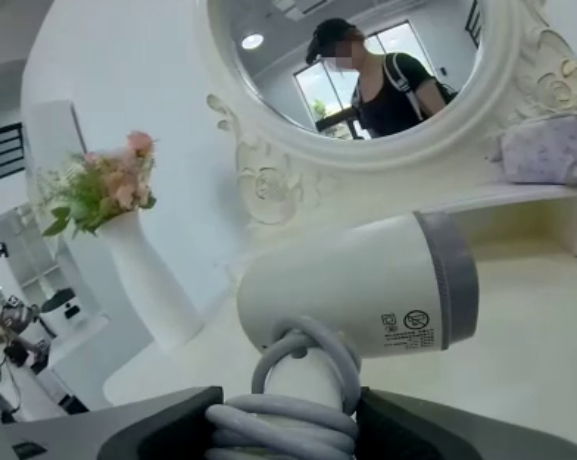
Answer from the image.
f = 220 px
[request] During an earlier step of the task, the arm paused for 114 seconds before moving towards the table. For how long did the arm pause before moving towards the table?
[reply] The arm paused for 114 seconds.
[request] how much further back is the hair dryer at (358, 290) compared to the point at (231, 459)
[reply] 4.3 cm
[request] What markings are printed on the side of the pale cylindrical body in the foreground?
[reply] Small dark symbols, including a circle with a diagonal line through it, are printed above several lines of fine text.
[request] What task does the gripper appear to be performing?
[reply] The gripper appears to be grasping or handling a hair dryer by its cord-wrapped handle.
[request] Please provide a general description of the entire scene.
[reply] A white hair dryer with a grey end and a grey cord wound around its handle is positioned between the dark jaws of a gripper, in front of a white dressing table. An ornate white mirror above the table reflects a person wearing a black cap and a dark top. A white vase of pink and peach flowers stands to the left, and a pale purple item rests on the shelf to the right.
